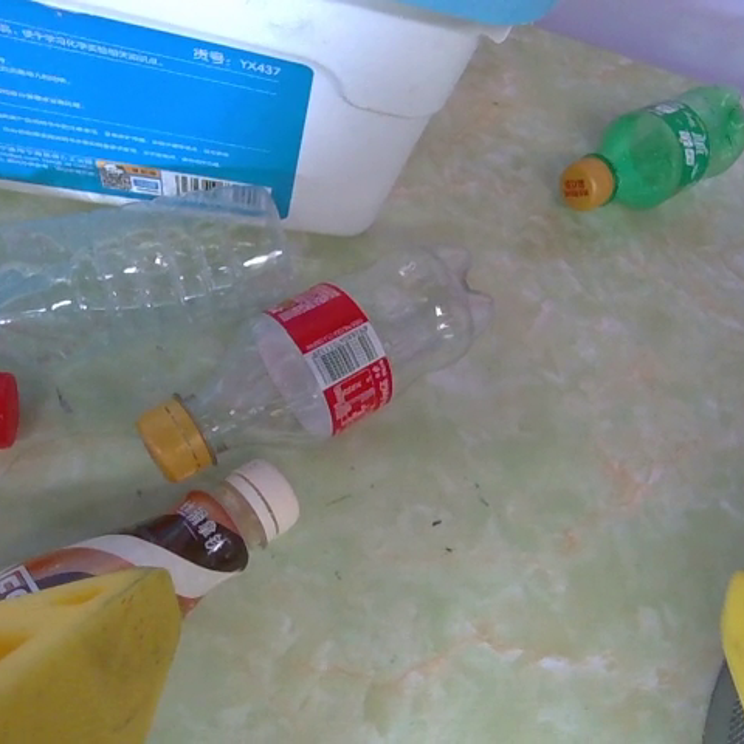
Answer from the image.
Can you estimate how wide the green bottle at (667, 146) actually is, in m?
Something like 0.056 m.
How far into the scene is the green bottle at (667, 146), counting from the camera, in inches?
Its depth is about 14.5 in.
